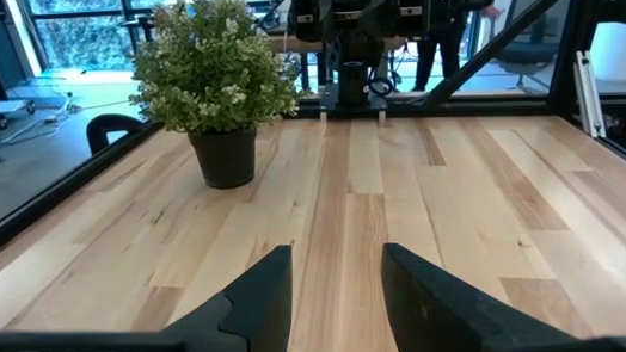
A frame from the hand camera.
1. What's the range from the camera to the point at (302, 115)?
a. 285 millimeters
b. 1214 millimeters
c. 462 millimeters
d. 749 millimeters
d
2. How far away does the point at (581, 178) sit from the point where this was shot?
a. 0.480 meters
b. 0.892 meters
a
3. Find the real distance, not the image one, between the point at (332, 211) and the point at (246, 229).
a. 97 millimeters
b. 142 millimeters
a
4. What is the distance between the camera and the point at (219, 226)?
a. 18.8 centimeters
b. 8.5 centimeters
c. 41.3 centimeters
c
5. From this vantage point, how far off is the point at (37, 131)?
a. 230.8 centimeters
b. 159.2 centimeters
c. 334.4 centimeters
c
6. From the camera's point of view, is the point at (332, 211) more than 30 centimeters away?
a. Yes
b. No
a
